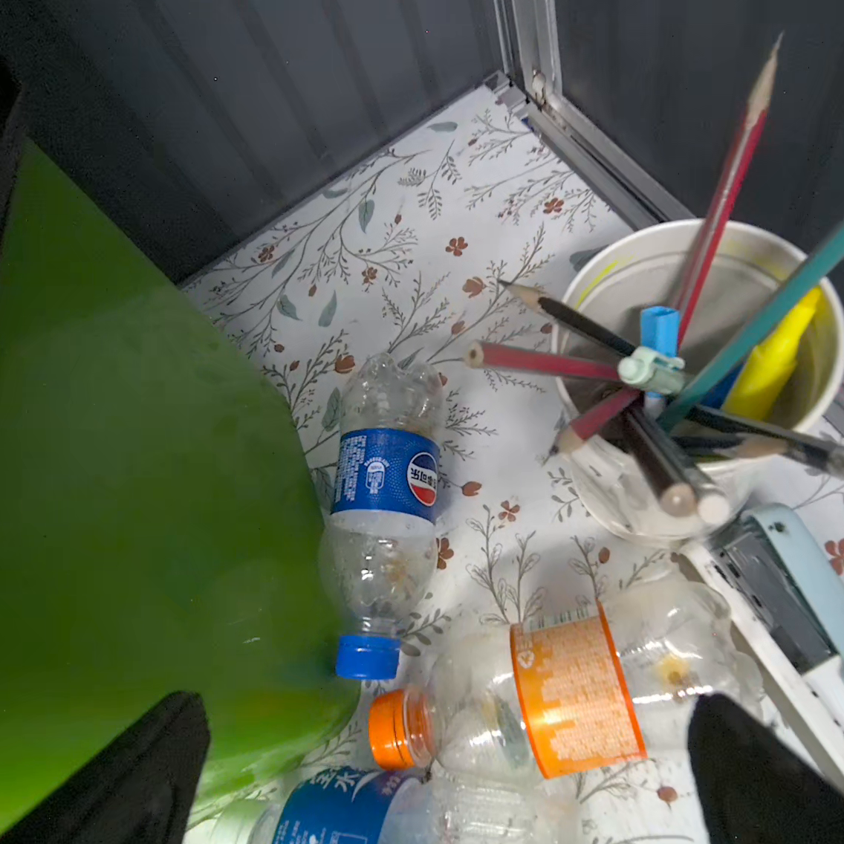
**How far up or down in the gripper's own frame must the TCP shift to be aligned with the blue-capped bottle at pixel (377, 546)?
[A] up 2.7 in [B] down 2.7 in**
B

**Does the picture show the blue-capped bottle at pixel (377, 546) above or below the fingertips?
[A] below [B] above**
B

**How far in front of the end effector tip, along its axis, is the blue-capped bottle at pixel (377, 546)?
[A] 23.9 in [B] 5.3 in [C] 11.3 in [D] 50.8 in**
B

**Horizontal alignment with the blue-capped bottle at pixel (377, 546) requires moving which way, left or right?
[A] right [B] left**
B

